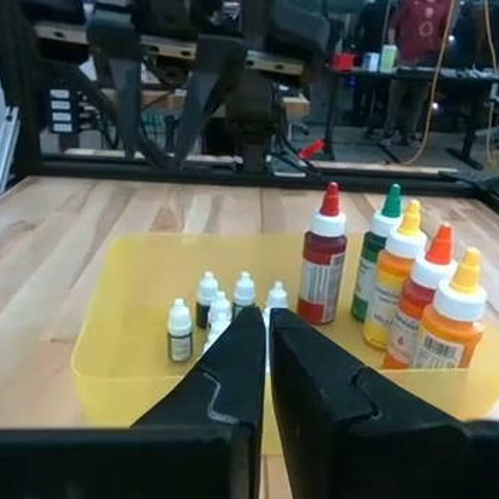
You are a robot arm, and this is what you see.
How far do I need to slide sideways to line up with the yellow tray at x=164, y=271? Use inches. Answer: 3 in to the left
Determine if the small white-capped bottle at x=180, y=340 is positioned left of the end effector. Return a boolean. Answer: True
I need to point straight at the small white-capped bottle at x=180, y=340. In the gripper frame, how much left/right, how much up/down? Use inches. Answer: 2 in to the left / 5 in down
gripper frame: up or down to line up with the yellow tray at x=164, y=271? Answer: Down
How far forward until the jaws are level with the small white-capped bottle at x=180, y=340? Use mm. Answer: 202 mm
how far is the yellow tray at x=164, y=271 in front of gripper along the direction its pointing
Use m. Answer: 0.28 m
